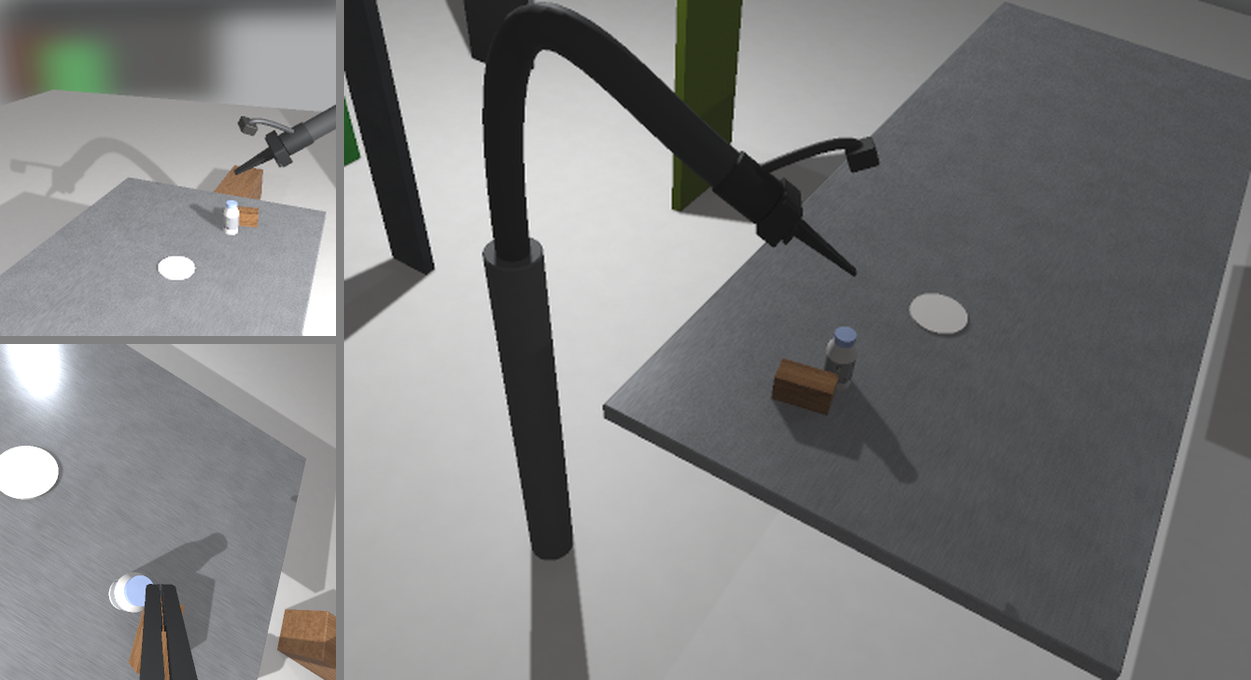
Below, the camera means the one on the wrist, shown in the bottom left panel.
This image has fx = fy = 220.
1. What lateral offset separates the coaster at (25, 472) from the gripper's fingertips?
Left by 7.5 in.
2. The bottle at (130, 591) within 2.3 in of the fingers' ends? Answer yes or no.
No.
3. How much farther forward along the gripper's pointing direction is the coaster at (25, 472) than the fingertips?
8.7 in.
